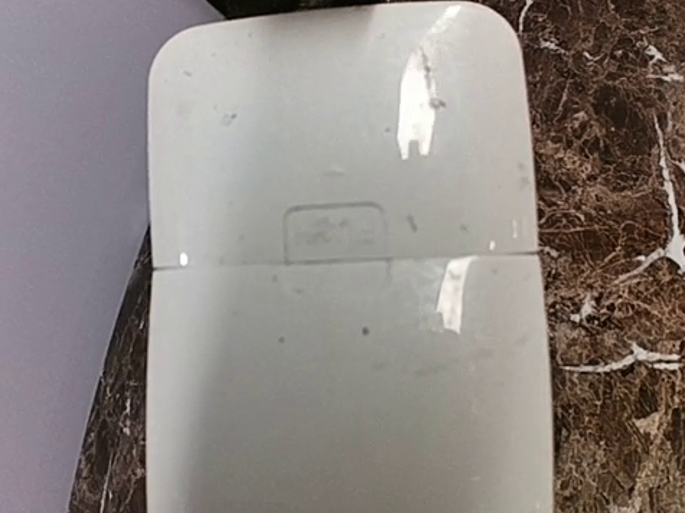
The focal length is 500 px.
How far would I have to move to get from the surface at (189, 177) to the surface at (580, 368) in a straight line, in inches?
About 10 in
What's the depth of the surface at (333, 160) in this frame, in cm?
About 6 cm
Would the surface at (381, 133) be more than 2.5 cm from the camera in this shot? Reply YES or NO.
YES
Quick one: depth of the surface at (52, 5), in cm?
About 53 cm
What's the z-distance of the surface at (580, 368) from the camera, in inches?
About 10 in
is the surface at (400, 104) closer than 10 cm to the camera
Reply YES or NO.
YES
